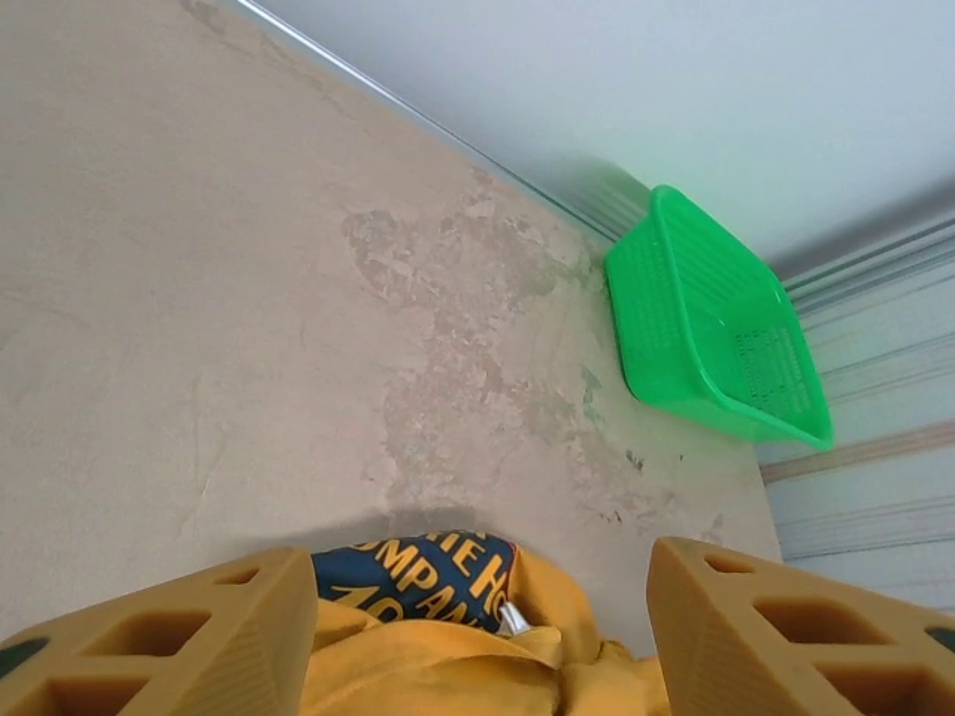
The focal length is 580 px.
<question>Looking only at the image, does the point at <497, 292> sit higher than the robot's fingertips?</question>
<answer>Yes.</answer>
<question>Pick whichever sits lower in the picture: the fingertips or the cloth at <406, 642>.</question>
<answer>The cloth at <406, 642> is lower in the picture.</answer>
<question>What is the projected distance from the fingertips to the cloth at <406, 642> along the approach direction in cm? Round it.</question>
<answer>Measured along the approach axis, the fingertips are short of the cloth at <406, 642> by 12cm.</answer>
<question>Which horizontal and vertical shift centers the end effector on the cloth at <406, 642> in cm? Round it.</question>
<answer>Lining up the fingers on the cloth at <406, 642> means moving them 3cm left and 17cm down.</answer>
